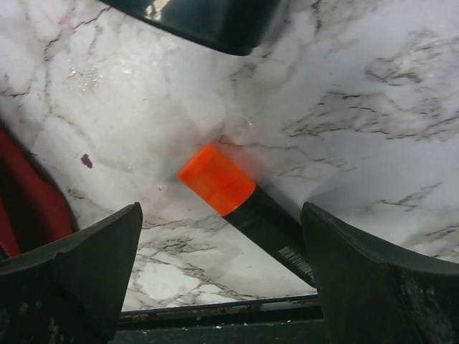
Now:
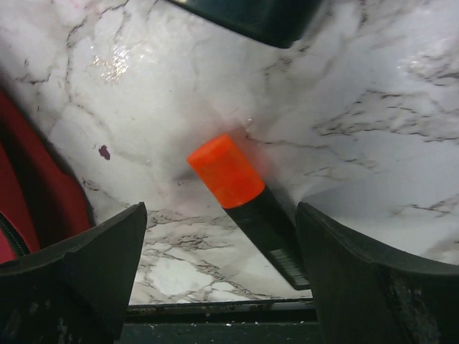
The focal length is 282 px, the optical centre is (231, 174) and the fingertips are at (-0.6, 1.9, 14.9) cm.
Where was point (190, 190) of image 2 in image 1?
[170, 194]
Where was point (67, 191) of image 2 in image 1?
[51, 200]
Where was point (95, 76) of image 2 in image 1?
[73, 87]
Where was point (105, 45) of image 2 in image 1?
[80, 58]
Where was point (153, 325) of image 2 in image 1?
[146, 331]
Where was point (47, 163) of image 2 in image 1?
[31, 173]
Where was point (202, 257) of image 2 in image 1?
[188, 260]
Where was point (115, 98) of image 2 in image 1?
[93, 108]
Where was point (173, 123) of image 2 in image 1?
[150, 130]
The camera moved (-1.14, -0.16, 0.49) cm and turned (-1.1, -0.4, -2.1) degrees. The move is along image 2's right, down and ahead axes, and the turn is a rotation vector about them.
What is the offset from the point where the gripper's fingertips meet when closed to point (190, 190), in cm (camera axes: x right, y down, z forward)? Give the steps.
In image 1: (170, 194)
Lens distortion: small
Corrected for the turn = (170, 194) rotated by (1.1, 0.4, 2.1) degrees = (172, 186)
Shift in x = 172 - 190 = -18 px
Pixels from centre = 172 - 231 = -59 px
Depth = (focal length * move right - pixels from centre * move ahead) / shift = (282 * (-1.14) - (-59) * 0.49) / (-18) = (-321.48 - (-28.91)) / (-18) = -292.57 / (-18) = 16.3 cm
Right of the camera = (x - centre x) * depth / focal length = (190 - 231) * 16.3 / 282 = -2.4 cm
Down from the camera = (y - centre y) * depth / focal length = (190 - 174) * 16.3 / 282 = 0.9 cm
From the fingertips = (right, down, depth) - fingertips = (-2.4, 0.9, 16.3) - (-0.6, 1.9, 14.9) = (-1.8, -1.0, 1.4) cm
Between the fingers? no
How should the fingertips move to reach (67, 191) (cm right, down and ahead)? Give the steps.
In image 1: (51, 200)
Lens distortion: small
Corrected for the turn = (51, 200) rotated by (1.1, 0.4, 2.1) degrees = (53, 188)
Shift in x = 53 - 67 = -14 px
Pixels from centre = 53 - 231 = -178 px
Depth = (focal length * move right - pixels from centre * move ahead) / shift = (282 * (-1.14) - (-178) * 0.49) / (-14) = (-321.48 - (-87.22)) / (-14) = -234.26 / (-14) = 16.7 cm
Right of the camera ≈ -9.9 cm
Down from the camera ≈ 1.1 cm
From the fingertips = (right, down, depth) - fingertips = (-9.9, 1.1, 16.7) - (-0.6, 1.9, 14.9) = (-9.3, -0.8, 1.8) cm
Between the fingers? no
